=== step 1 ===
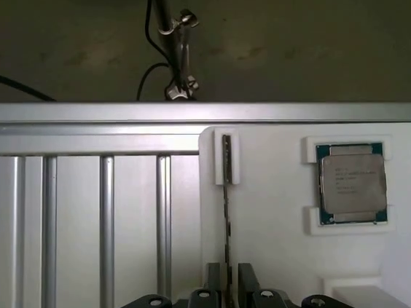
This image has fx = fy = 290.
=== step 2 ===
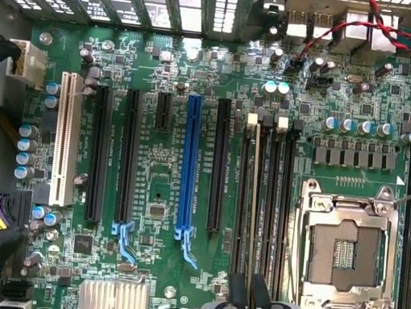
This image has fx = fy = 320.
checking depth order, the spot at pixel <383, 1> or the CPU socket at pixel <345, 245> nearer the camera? the spot at pixel <383, 1>
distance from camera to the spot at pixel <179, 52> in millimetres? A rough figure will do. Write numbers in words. two hundred twenty-seven millimetres
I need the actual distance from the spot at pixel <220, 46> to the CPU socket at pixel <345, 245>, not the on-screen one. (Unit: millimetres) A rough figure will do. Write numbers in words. one hundred sixty-nine millimetres
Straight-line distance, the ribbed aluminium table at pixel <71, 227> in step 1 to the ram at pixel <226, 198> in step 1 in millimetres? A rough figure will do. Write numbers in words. one hundred eleven millimetres
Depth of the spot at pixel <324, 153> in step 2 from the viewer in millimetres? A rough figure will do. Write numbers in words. two hundred eighteen millimetres
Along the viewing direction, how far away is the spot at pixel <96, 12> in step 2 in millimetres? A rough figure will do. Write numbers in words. two hundred ten millimetres
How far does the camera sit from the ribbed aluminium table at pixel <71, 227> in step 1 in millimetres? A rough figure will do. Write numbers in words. one hundred ninety-nine millimetres
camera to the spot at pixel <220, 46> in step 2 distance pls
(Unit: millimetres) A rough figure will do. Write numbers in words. two hundred twenty-eight millimetres
